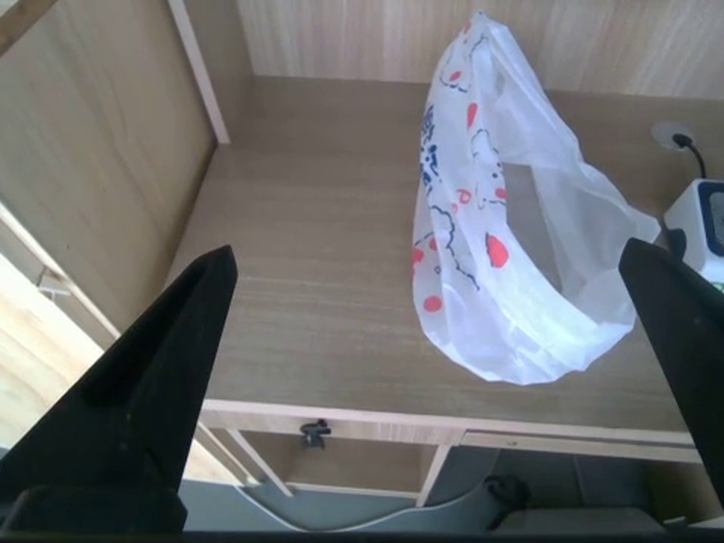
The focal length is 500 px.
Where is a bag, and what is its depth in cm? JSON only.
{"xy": [519, 326], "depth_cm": 40.1}
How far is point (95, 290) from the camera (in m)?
0.430
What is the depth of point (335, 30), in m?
0.624
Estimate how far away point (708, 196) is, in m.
0.493
